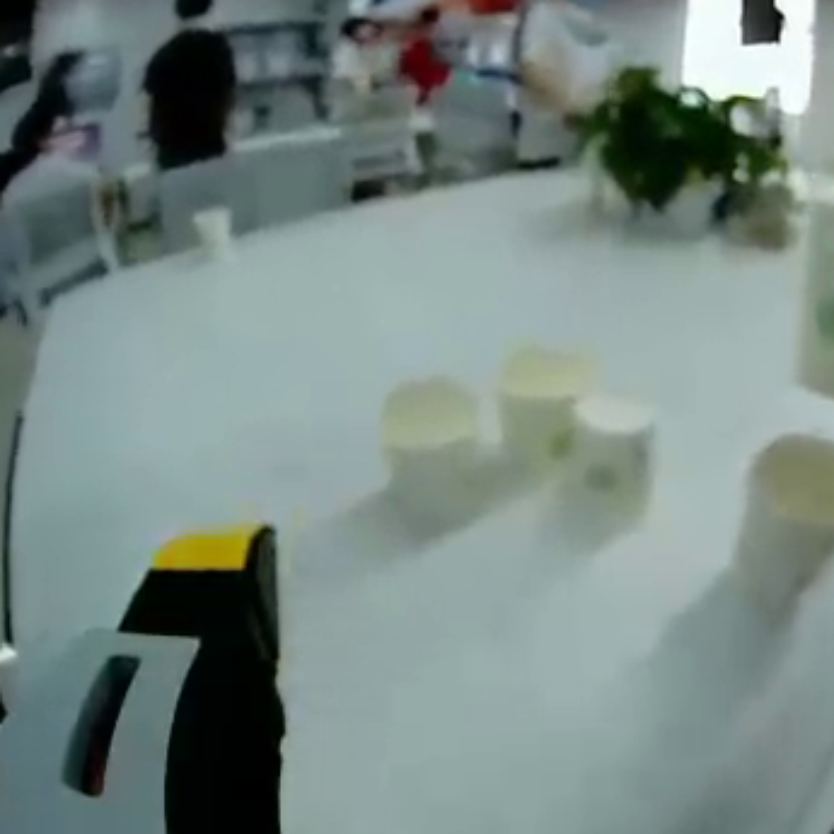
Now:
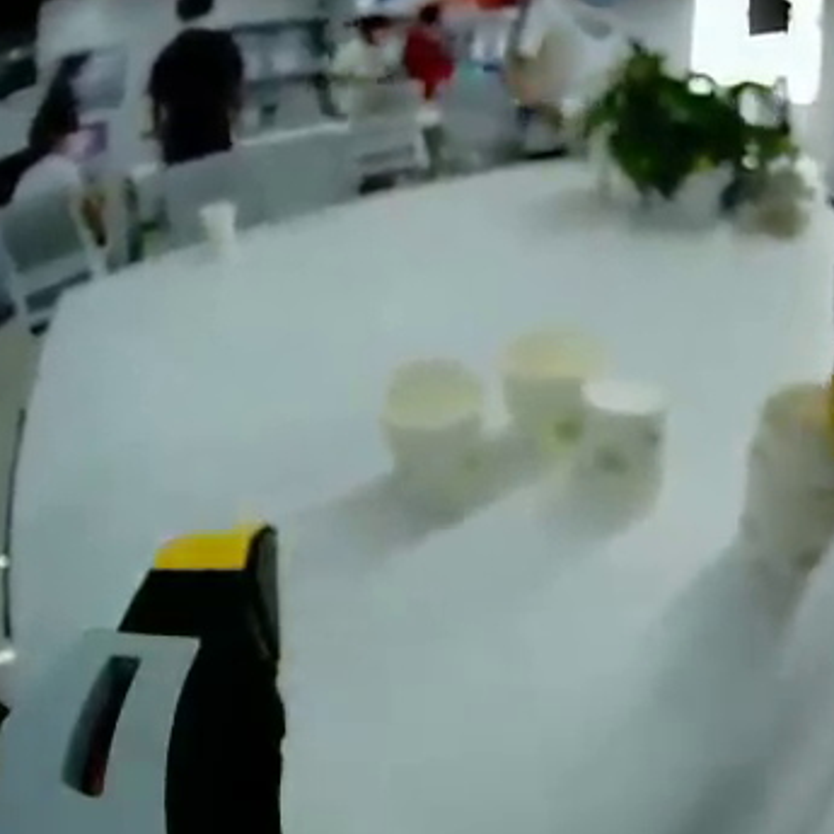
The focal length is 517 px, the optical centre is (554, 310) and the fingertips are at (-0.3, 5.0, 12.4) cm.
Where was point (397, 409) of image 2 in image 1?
[393, 425]
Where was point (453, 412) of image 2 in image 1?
[448, 429]
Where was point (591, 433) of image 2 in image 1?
[582, 450]
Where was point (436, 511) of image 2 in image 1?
[433, 524]
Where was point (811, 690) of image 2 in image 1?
[803, 705]
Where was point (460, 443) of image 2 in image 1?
[455, 459]
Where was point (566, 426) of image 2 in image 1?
[559, 443]
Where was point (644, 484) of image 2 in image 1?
[634, 499]
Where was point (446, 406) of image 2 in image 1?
[441, 422]
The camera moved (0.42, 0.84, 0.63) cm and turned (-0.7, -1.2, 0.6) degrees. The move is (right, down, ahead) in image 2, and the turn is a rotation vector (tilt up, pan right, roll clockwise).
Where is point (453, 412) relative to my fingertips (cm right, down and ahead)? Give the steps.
Match in image 1: (448, 429)
Lens distortion: too large to triangulate
Depth ≈ 28.7 cm
Right of the camera ≈ -5.8 cm
Down from the camera ≈ 5.8 cm
Offset = (right, down, depth) - fingertips = (-5.8, 5.8, 28.7) - (-0.3, 5.0, 12.4) = (-5.5, 0.8, 16.3) cm
Would closing now pinch that exact spot? no
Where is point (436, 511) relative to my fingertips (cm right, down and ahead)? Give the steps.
Match in image 1: (433, 524)
Lens distortion: too large to triangulate
Depth ≈ 31.8 cm
Right of the camera ≈ -7.8 cm
Down from the camera ≈ 13.3 cm
Offset = (right, down, depth) - fingertips = (-7.8, 13.3, 31.8) - (-0.3, 5.0, 12.4) = (-7.5, 8.3, 19.4) cm
Would closing now pinch that exact spot? no
